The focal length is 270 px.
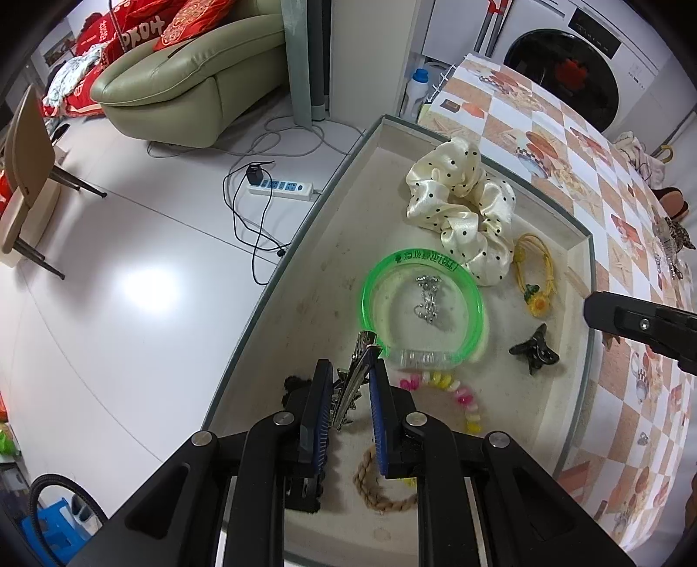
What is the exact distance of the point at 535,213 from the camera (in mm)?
185

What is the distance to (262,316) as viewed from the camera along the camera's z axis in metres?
0.131

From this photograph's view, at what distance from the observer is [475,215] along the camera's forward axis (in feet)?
0.505

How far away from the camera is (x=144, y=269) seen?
0.739 meters

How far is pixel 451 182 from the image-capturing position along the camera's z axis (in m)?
0.157

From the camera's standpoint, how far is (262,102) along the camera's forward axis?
3.170 ft

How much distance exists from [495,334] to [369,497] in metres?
0.131

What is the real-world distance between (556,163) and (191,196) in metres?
1.055

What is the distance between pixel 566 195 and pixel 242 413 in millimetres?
370

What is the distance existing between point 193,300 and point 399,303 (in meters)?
0.763

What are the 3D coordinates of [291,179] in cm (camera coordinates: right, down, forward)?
(-21.0, -41.3, 85.3)

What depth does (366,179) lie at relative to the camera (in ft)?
0.627

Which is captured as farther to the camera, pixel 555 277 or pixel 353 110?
pixel 353 110

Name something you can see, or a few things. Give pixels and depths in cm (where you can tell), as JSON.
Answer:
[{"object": "shallow grey-edged tray", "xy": [562, 279], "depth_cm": 18.3}, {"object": "power strip", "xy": [281, 189], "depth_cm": 81.1}, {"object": "green sofa", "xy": [191, 74]}, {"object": "silver hair clip", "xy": [355, 375], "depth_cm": 11.4}]

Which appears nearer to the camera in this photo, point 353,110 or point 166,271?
point 166,271

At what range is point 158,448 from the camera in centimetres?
59.4

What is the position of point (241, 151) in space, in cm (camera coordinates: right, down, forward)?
(-43.2, -57.9, 88.2)

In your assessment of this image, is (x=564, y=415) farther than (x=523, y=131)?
No
